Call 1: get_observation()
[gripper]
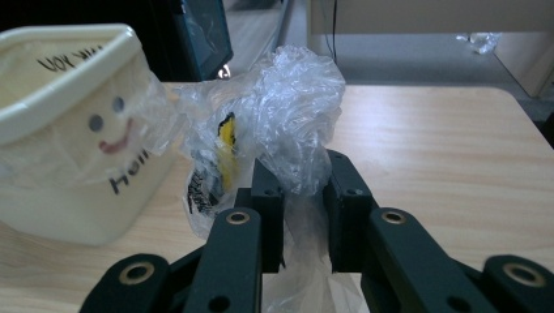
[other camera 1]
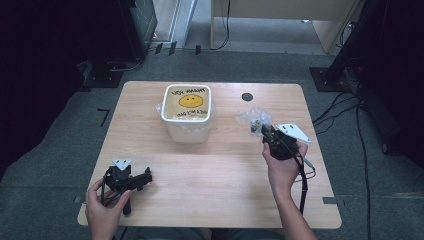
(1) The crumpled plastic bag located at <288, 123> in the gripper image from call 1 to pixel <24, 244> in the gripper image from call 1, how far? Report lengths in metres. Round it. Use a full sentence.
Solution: The segment joining the crumpled plastic bag located at <288, 123> in the gripper image from call 1 and pixel <24, 244> in the gripper image from call 1 has a length of 0.32 m.
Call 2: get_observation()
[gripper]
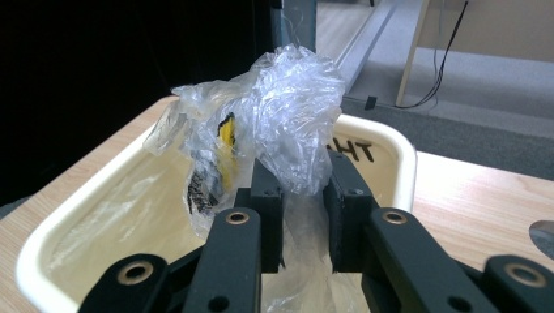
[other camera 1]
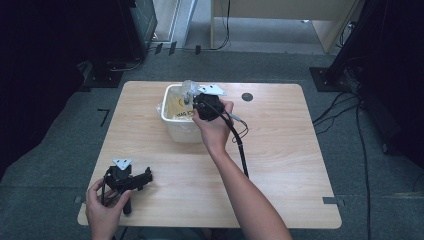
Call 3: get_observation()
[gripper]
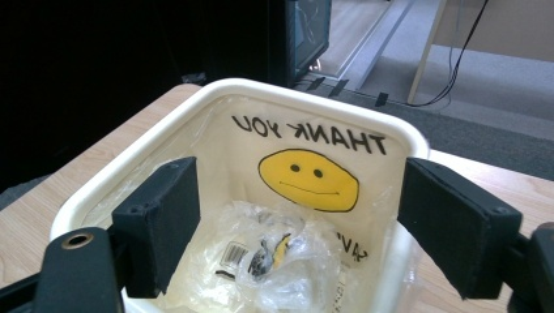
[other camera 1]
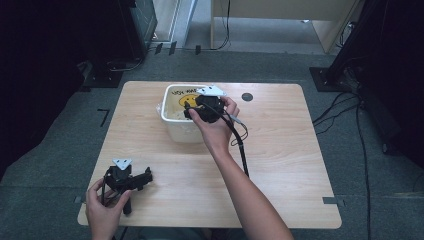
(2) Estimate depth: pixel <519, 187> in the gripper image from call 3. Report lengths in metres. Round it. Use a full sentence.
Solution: Along the camera's viewing axis, pixel <519, 187> in the gripper image from call 3 is 0.31 m out.
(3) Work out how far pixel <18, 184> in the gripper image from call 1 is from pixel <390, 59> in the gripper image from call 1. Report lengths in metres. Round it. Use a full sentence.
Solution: The Euclidean distance from pixel <18, 184> in the gripper image from call 1 to pixel <390, 59> in the gripper image from call 1 measures 2.14 m.
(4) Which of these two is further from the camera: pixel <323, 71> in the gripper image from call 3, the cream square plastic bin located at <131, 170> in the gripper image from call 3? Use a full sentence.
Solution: Of pixel <323, 71> in the gripper image from call 3 and the cream square plastic bin located at <131, 170> in the gripper image from call 3, the one with the larger depth is pixel <323, 71> in the gripper image from call 3.
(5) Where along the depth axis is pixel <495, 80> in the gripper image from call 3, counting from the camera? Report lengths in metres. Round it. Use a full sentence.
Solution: Pixel <495, 80> in the gripper image from call 3 sits 1.69 m from the camera.
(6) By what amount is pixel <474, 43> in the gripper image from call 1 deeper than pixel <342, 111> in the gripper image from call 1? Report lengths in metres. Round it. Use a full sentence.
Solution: The camera's distance to pixel <474, 43> in the gripper image from call 1 is greater than its distance to pixel <342, 111> in the gripper image from call 1 by 1.62 m.
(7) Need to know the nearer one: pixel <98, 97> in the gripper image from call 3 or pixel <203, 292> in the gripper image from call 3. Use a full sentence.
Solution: The nearer to the camera, of pixel <98, 97> in the gripper image from call 3 and pixel <203, 292> in the gripper image from call 3, is pixel <203, 292> in the gripper image from call 3.
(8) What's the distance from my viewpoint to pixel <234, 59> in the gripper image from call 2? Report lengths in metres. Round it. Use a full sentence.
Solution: The camera's distance to pixel <234, 59> in the gripper image from call 2 comes out to 1.39 m.
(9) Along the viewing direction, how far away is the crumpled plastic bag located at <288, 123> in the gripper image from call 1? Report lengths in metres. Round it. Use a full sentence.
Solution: Seen from the camera, the crumpled plastic bag located at <288, 123> in the gripper image from call 1 lies at a depth of 0.09 m.
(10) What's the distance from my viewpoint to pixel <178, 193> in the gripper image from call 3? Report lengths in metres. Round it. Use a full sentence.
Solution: The camera is separated from pixel <178, 193> in the gripper image from call 3 by 0.08 m.
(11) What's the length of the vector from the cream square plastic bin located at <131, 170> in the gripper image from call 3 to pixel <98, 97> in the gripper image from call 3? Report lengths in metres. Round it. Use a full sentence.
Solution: The real-world distance between the cream square plastic bin located at <131, 170> in the gripper image from call 3 and pixel <98, 97> in the gripper image from call 3 is approximately 1.17 m.
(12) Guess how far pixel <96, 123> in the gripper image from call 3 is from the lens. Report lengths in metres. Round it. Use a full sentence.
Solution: The depth of pixel <96, 123> in the gripper image from call 3 is 1.15 m.
